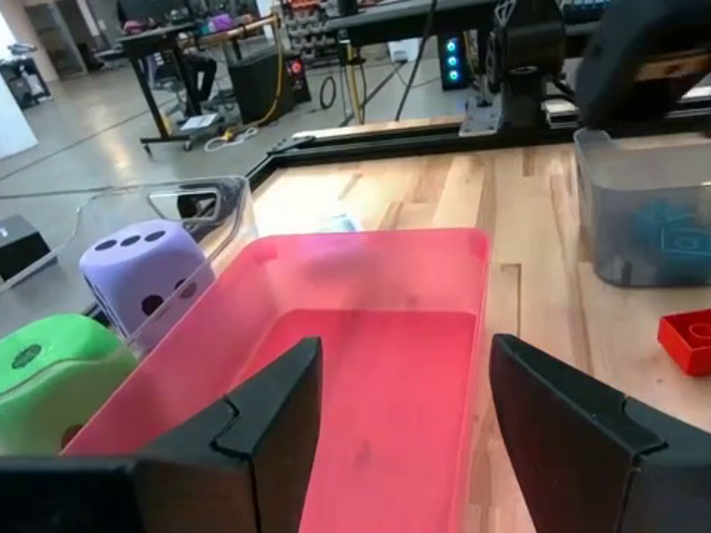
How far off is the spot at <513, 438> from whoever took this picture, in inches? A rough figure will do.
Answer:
Approx. 4 in
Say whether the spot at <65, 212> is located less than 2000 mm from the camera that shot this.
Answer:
No
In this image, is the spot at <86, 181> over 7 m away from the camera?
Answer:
No
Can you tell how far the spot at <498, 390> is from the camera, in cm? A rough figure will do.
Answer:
Approx. 10 cm
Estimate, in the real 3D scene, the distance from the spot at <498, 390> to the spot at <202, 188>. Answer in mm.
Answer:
Approx. 369 mm
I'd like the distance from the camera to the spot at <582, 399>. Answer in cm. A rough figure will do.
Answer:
Approx. 7 cm
